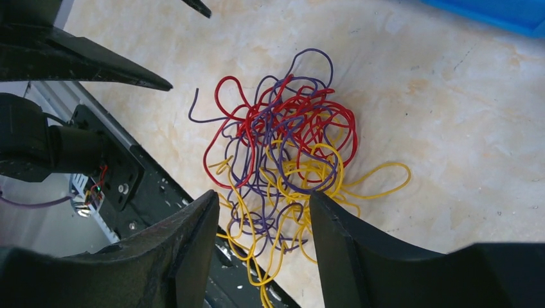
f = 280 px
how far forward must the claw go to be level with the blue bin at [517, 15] 8.2 cm
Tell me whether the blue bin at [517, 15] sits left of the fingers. no
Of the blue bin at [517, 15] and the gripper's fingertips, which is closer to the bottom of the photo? the gripper's fingertips
